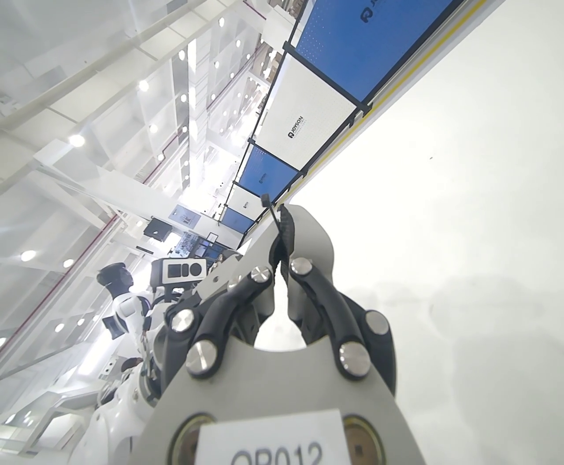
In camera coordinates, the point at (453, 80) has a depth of 27cm.
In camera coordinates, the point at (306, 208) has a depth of 57cm.
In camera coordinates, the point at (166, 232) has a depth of 518cm.
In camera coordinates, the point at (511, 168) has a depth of 16cm.
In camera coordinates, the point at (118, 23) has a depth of 444cm.
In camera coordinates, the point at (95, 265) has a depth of 568cm.
